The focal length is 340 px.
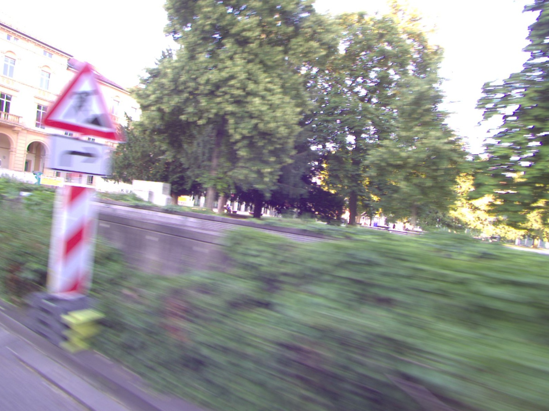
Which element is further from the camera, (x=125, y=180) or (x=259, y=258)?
(x=125, y=180)

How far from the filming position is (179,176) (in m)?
25.6

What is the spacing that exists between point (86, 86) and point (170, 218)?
6.10m

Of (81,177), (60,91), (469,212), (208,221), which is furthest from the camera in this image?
(469,212)

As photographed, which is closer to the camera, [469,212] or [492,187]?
[492,187]

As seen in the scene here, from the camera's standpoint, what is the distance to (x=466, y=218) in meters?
69.8

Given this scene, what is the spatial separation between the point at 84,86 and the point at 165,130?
12.8 m

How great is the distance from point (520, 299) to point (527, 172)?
45.9ft

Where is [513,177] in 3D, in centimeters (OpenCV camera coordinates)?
(980, -108, 1432)

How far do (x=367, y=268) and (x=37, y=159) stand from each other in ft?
176

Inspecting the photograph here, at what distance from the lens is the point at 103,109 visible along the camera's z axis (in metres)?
3.31

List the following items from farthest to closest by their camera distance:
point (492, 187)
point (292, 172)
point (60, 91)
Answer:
point (292, 172), point (492, 187), point (60, 91)

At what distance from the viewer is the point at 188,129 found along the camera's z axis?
16757mm

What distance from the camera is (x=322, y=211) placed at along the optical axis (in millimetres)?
32896

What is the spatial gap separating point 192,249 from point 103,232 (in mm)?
1595

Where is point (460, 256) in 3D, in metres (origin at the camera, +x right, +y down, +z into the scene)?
(3.05, 0.80, 5.66)

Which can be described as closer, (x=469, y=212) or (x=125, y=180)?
(x=125, y=180)

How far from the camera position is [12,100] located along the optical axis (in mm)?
38481

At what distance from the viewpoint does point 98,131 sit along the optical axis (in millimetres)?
3287

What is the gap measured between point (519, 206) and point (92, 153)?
15160 millimetres

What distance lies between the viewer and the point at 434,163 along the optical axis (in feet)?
47.6

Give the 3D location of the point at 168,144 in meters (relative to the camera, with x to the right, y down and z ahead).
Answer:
(-5.01, -2.76, 15.84)

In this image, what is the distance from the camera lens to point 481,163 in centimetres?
1443
